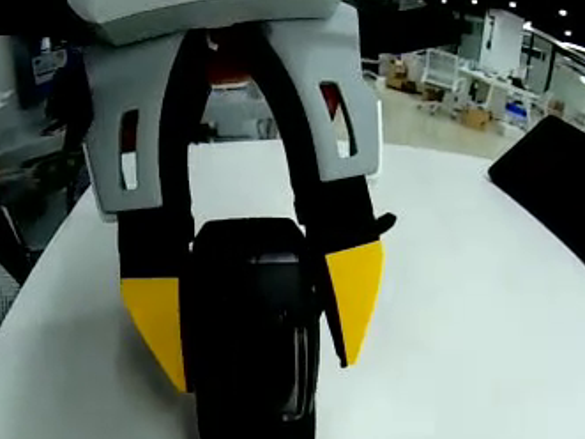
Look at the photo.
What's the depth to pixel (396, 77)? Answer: 4304 millimeters
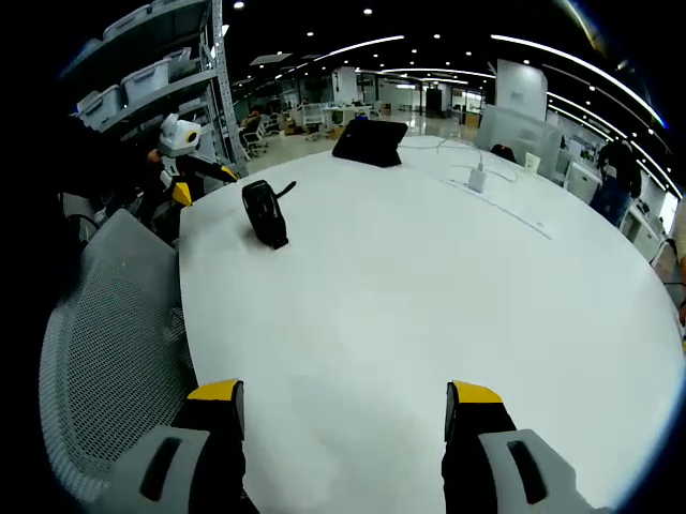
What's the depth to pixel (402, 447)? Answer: 135 millimeters
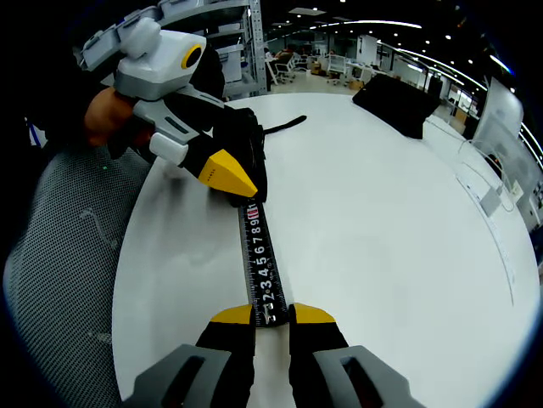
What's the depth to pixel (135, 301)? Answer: 126 millimeters
